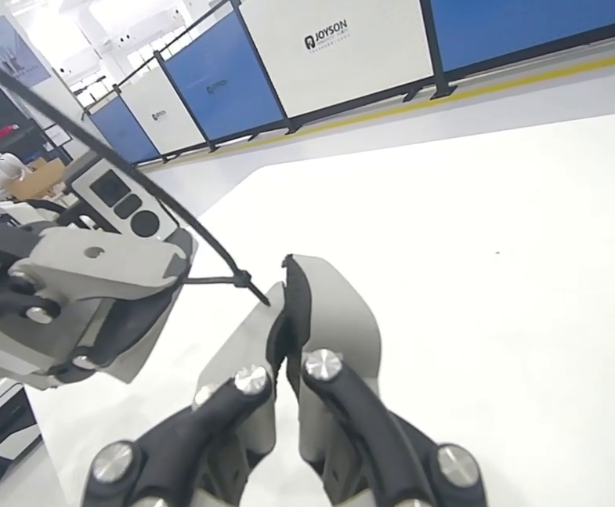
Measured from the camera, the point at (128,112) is 444 cm away.
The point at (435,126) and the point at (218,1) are 201 cm apart.
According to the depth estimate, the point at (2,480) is 131 cm from the camera.
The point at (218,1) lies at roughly 284 cm from the camera.
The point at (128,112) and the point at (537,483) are 519 cm apart.
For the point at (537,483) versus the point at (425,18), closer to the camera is the point at (537,483).
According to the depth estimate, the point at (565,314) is 23 cm from the camera.
